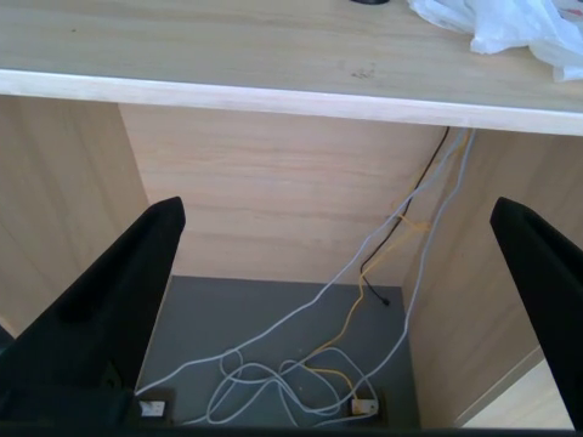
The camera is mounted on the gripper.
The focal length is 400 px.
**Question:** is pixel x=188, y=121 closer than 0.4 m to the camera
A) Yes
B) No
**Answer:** B)

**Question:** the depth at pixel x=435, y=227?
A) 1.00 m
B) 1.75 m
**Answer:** A)

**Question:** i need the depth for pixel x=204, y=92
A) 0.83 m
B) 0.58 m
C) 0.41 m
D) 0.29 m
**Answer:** D)

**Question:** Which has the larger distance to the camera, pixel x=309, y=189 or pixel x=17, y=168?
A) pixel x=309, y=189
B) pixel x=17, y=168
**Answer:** A)

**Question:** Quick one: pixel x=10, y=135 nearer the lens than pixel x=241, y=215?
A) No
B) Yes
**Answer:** B)

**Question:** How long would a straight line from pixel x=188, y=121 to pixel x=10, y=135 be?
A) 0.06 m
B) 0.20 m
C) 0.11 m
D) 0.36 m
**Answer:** D)

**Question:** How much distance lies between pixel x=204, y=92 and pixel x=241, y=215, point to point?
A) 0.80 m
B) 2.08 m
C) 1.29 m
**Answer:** A)

